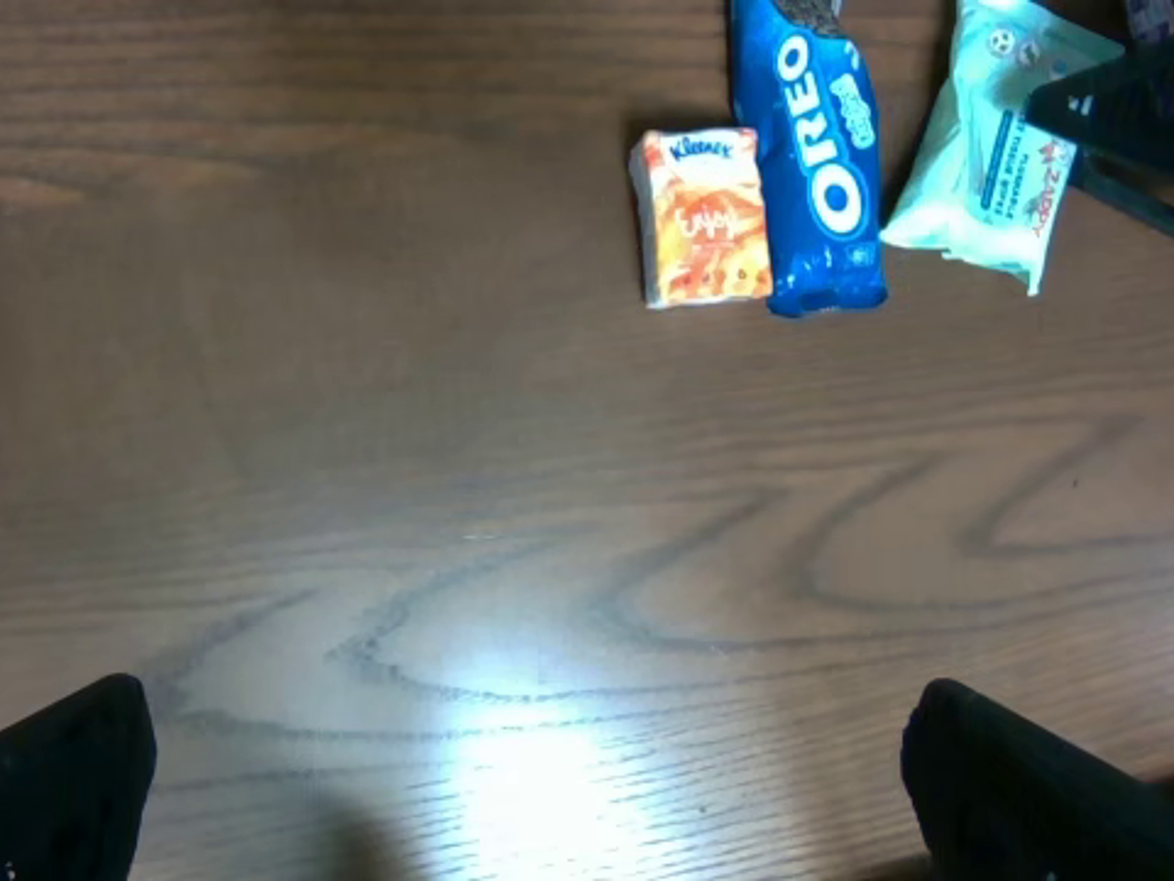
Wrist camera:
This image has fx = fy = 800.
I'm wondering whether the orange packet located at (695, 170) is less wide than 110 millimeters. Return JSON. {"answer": true}
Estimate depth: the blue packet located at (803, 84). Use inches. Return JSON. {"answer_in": 13.3}
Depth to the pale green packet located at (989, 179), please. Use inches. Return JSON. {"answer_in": 14.3}
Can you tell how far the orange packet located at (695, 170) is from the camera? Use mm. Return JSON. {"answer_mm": 339}
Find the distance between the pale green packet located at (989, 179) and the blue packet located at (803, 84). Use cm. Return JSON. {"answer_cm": 10.5}
